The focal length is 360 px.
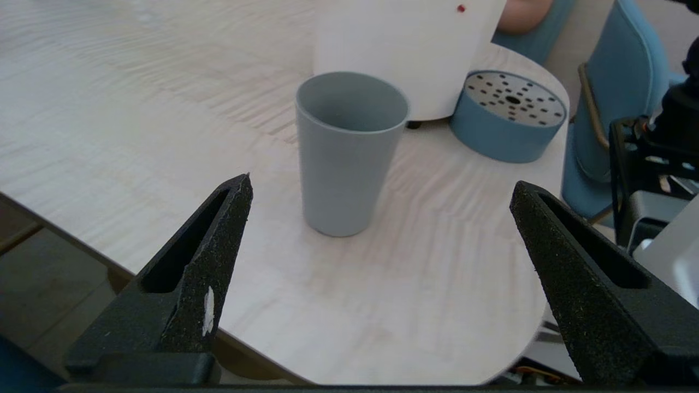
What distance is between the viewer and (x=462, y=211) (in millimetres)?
341

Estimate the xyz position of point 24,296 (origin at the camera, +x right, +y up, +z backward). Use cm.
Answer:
(-99.1, -28.6, -106.6)

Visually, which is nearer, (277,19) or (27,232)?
(277,19)

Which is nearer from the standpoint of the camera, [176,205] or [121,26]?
[176,205]

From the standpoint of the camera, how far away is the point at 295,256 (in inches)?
11.27

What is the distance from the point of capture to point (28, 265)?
44.71 inches

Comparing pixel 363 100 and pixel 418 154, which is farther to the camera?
pixel 418 154

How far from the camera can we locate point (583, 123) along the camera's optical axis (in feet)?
3.149

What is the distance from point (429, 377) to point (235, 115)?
0.340 m

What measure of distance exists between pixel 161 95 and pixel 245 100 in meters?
0.100

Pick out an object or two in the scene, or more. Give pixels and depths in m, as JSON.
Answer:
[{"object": "cup", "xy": [347, 153], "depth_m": 0.233}]

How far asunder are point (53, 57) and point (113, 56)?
71 millimetres

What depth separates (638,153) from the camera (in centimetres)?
53.6

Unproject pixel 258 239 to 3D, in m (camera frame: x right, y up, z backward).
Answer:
(-0.076, -0.031, -0.294)

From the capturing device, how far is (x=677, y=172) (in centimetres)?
50.6

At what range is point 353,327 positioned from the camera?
25.0cm

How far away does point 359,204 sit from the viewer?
0.910ft

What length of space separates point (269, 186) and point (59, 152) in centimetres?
21.0
